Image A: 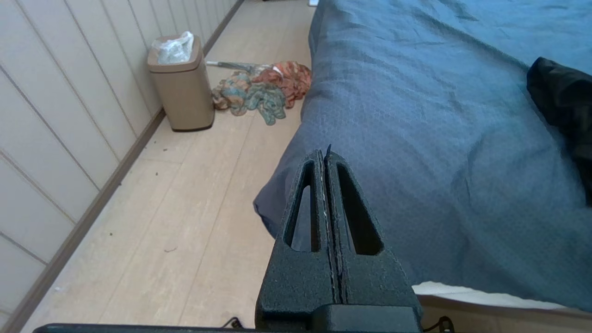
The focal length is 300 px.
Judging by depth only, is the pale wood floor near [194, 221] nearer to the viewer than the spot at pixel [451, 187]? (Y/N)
N
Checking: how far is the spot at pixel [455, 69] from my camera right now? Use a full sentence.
The range from the camera to the spot at pixel [455, 69] is 44.3 cm.
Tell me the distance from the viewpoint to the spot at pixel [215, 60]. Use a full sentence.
Measured from the camera, the spot at pixel [215, 60] is 158.9 cm away.
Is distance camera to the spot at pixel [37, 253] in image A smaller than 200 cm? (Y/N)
Y
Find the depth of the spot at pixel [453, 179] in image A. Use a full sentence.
In camera coordinates, the spot at pixel [453, 179] in image A has a depth of 34.9 cm.
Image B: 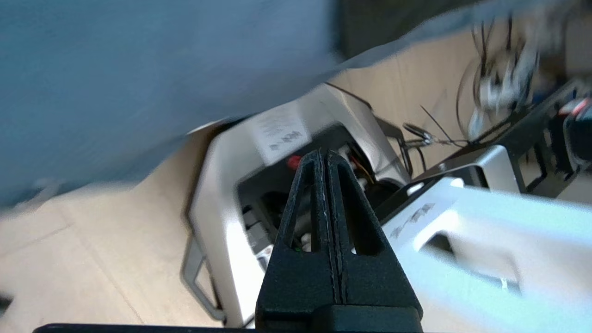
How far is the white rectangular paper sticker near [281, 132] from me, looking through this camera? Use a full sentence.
Looking through the camera, the white rectangular paper sticker near [281, 132] is about 60.3 cm away.
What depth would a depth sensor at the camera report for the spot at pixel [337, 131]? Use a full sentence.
Seen from the camera, the spot at pixel [337, 131] lies at a depth of 66.2 cm.
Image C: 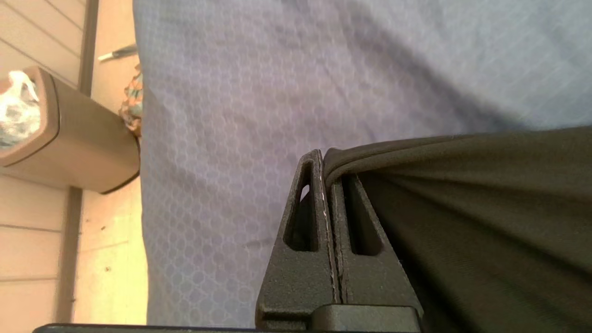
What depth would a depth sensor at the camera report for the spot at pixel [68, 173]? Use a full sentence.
From the lens, the spot at pixel [68, 173] is about 78.7 cm away.
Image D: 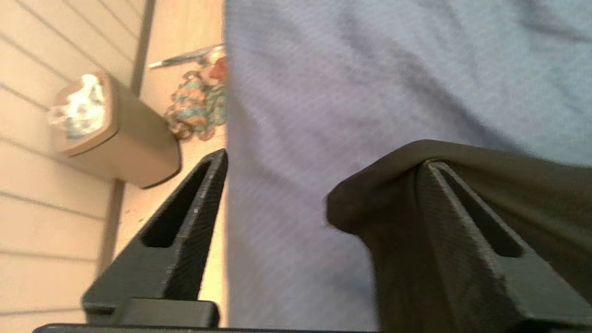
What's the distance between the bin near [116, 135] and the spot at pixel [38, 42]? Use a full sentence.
The segment joining the bin near [116, 135] and the spot at pixel [38, 42] has a length of 38.0 cm.
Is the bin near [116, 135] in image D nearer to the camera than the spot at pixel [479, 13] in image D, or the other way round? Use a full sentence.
Of the spot at pixel [479, 13] in image D and the bin near [116, 135] in image D, the one in front from the camera's view is the spot at pixel [479, 13] in image D.
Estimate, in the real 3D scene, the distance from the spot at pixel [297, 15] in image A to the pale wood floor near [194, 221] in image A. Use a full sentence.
From the spot at pixel [297, 15] in image A to the pale wood floor near [194, 221] in image A it is 146.9 cm.
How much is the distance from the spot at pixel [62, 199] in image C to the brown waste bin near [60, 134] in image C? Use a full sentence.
The direct distance between the spot at pixel [62, 199] in image C and the brown waste bin near [60, 134] in image C works out to 33.7 cm.
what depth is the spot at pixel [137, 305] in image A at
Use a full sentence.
Along the camera's viewing axis, the spot at pixel [137, 305] in image A is 85.8 cm out.
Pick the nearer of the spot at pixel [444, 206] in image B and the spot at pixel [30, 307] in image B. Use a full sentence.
Looking at the spot at pixel [444, 206] in image B and the spot at pixel [30, 307] in image B, what sits nearer the lens is the spot at pixel [444, 206] in image B.
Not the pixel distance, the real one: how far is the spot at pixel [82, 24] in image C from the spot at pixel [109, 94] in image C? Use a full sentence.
The spot at pixel [109, 94] in image C lies at a distance from the spot at pixel [82, 24] in image C of about 34.1 cm.
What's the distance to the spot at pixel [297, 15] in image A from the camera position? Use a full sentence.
The range from the camera to the spot at pixel [297, 15] in image A is 187.4 cm.
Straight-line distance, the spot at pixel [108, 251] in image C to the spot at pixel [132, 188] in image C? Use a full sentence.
The vector from the spot at pixel [108, 251] in image C to the spot at pixel [132, 188] in image C has a length of 20.5 cm.
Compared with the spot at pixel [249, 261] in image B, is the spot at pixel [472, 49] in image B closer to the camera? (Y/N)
N
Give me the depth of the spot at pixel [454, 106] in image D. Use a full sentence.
The spot at pixel [454, 106] in image D appears at a camera distance of 21.7 cm.
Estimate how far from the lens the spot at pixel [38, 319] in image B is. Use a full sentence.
The camera is separated from the spot at pixel [38, 319] in image B by 67.3 cm.
